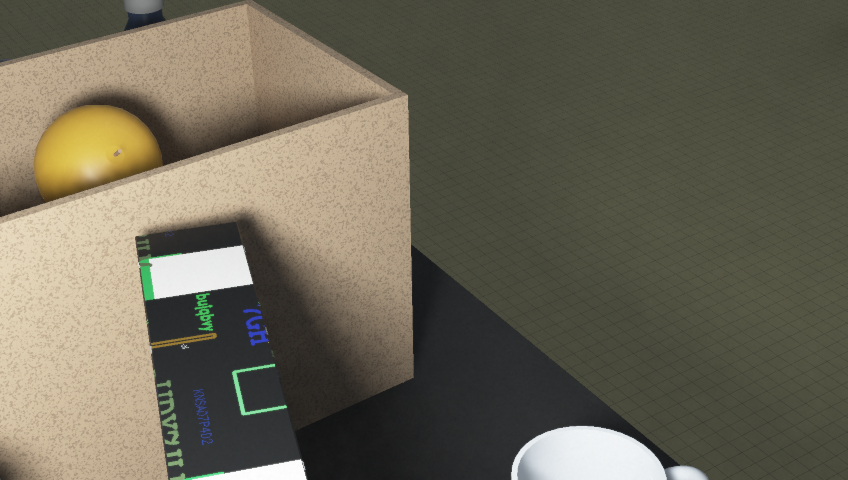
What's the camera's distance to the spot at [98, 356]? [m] About 0.728 meters
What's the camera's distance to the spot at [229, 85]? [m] About 0.932 meters
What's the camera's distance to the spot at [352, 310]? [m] About 0.832 meters
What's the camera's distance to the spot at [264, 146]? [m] About 0.732 meters
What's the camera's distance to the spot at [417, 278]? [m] About 1.003 meters
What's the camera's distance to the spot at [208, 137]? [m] About 0.941 meters
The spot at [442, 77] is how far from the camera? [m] About 2.968 meters
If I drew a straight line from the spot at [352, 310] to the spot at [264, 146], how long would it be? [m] About 0.148 meters
